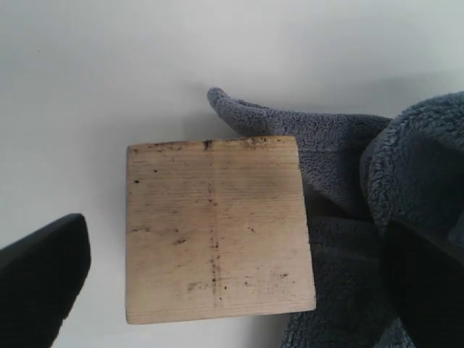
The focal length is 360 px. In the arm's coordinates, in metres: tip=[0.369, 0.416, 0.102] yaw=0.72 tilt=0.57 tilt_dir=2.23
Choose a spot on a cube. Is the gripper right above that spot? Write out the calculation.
Cube: pixel (217, 228)
Where the gripper would land: (230, 254)
Error right in the picture ≈ -0.006 m
Error up in the picture ≈ 0.011 m
Picture right, in the arm's axes = (cos(yaw), sin(yaw)) = (cos(0.72), sin(0.72)) = (0.752, 0.659)
Picture up, in the arm's axes = (-sin(yaw), cos(yaw)) = (-0.659, 0.752)
Move = error right × picture right + error up × picture up = -0.006 × (0.752, 0.659) + 0.011 × (-0.659, 0.752) = (-0.012, 0.004) m
Goal = tip + move = (0.369, 0.416) + (-0.012, 0.004) = (0.357, 0.420) m
Distance to move = √((-0.012)² + 0.004²) = 0.013 m
Lined up (within 0.02 m)? 0.013 < 0.02, so yes
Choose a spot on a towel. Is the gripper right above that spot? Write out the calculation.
Towel: pixel (349, 166)
Where the gripper would land: (230, 254)
Error right in the picture ≈ 0.068 m
Error up in the picture ≈ 0.048 m
Picture right, in the arm's axes = (cos(yaw), sin(yaw)) = (cos(0.72), sin(0.72)) = (0.752, 0.659)
Picture up, in the arm's axes = (-sin(yaw), cos(yaw)) = (-0.659, 0.752)
Move = error right × picture right + error up × picture up = 0.068 × (0.752, 0.659) + 0.048 × (-0.659, 0.752) = (0.020, 0.081) m
Goal = tip + move = (0.369, 0.416) + (0.020, 0.081) = (0.389, 0.497) m
Distance to move = √(0.020² + 0.081²) = 0.083 m
Lined up (within 0.02 m)? 0.083 ≥ 0.02, so no
